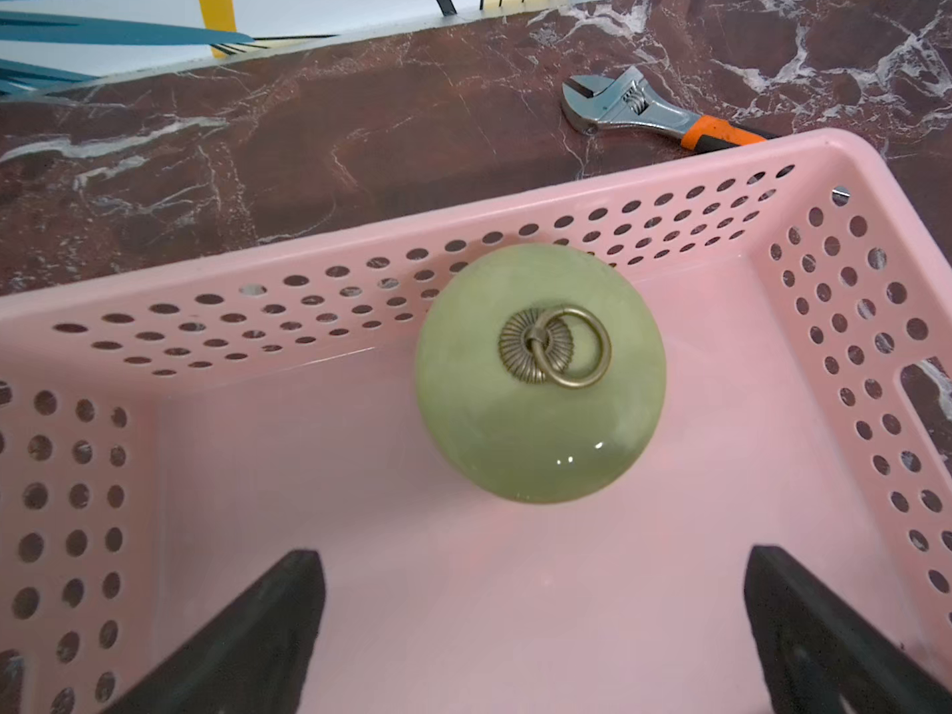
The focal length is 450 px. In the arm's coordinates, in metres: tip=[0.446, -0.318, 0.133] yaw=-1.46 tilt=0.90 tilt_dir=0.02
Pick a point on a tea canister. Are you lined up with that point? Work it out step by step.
Tea canister: at (518, 442)
Going straight down, the gripper lands at: (508, 546)
Error right in the image: about -0.002 m
Error up in the image: about 0.028 m
Image right, in the arm's axes = (cos(yaw), sin(yaw)) = (cos(-1.46), sin(-1.46)) = (0.111, -0.994)
Image up, in the arm's axes = (-sin(yaw), cos(yaw)) = (0.994, 0.111)
Move = error right * image right + error up * image up = -0.002 * (0.111, -0.994) + 0.028 * (0.994, 0.111) = (0.028, 0.005) m
Target = tip + move = (0.446, -0.318) + (0.028, 0.005) = (0.474, -0.313) m
Distance to move = sqrt(0.028^2 + 0.005^2) = 0.028 m
Lined up (within 0.02 m)? 0.028 >= 0.02, so no
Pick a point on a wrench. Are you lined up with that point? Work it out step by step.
Wrench: at (642, 109)
Going straight down, the gripper lands at: (508, 546)
Error right in the image: about 0.083 m
Error up in the image: about 0.235 m
Image right, in the arm's axes = (cos(yaw), sin(yaw)) = (cos(-1.46), sin(-1.46)) = (0.111, -0.994)
Image up, in the arm's axes = (-sin(yaw), cos(yaw)) = (0.994, 0.111)
Move = error right * image right + error up * image up = 0.083 * (0.111, -0.994) + 0.235 * (0.994, 0.111) = (0.243, -0.056) m
Target = tip + move = (0.446, -0.318) + (0.243, -0.056) = (0.689, -0.374) m
Distance to move = sqrt(0.243^2 + (-0.056)^2) = 0.249 m
Lined up (within 0.02 m)? 0.249 >= 0.02, so no
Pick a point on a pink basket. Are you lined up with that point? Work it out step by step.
Pink basket: at (310, 302)
Going straight down, the gripper lands at: (508, 546)
Error right in the image: about -0.082 m
Error up in the image: about 0.085 m
Image right, in the arm's axes = (cos(yaw), sin(yaw)) = (cos(-1.46), sin(-1.46)) = (0.111, -0.994)
Image up, in the arm's axes = (-sin(yaw), cos(yaw)) = (0.994, 0.111)
Move = error right * image right + error up * image up = -0.082 * (0.111, -0.994) + 0.085 * (0.994, 0.111) = (0.075, 0.091) m
Target = tip + move = (0.446, -0.318) + (0.075, 0.091) = (0.521, -0.227) m
Distance to move = sqrt(0.075^2 + 0.091^2) = 0.118 m
Lined up (within 0.02 m)? 0.118 >= 0.02, so no
